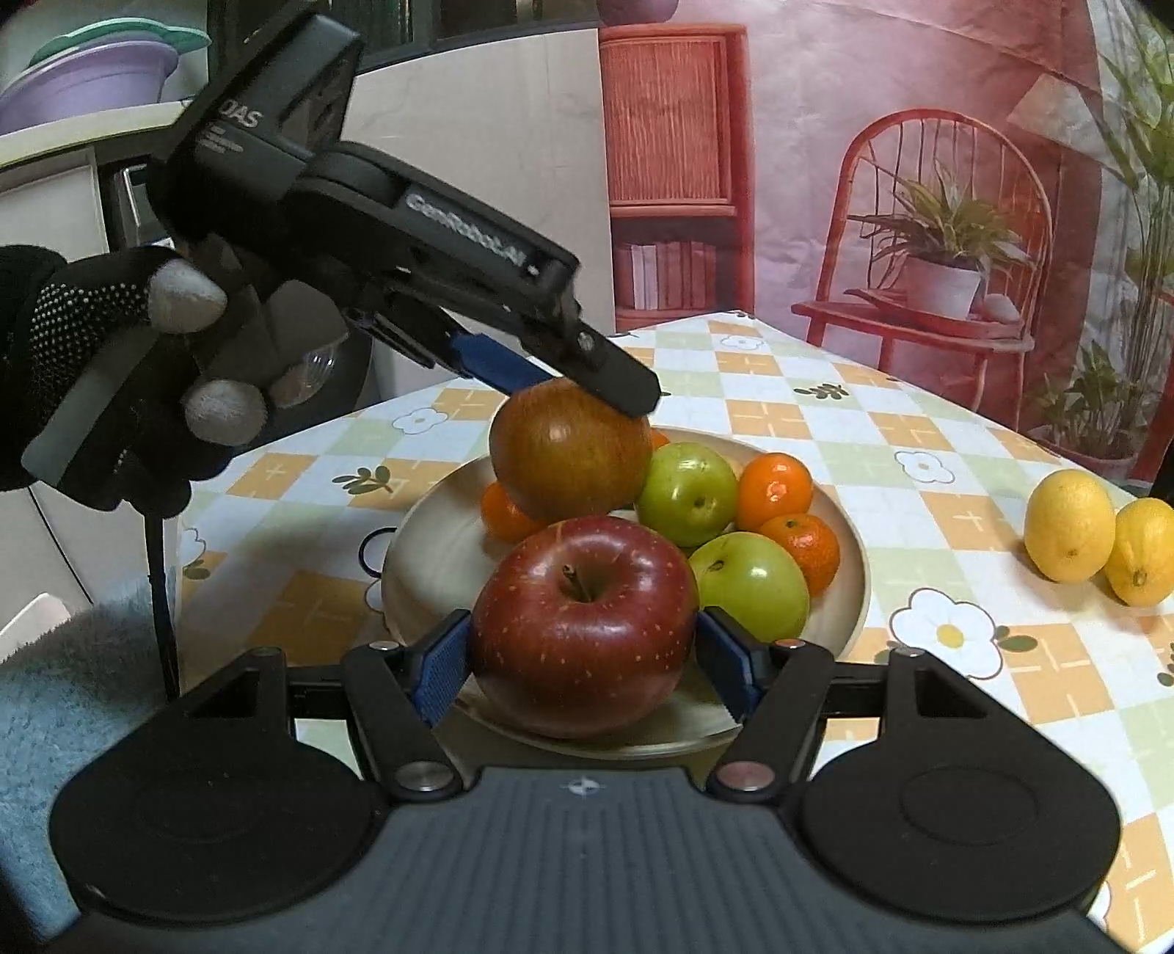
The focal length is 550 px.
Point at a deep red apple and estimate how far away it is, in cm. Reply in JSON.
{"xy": [580, 641], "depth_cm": 11.2}
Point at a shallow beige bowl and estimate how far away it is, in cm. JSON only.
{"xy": [442, 558], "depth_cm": 23.9}
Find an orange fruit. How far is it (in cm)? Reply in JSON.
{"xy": [813, 544], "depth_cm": 19.5}
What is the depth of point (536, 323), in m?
0.15
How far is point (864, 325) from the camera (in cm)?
75.5
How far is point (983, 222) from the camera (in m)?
0.61
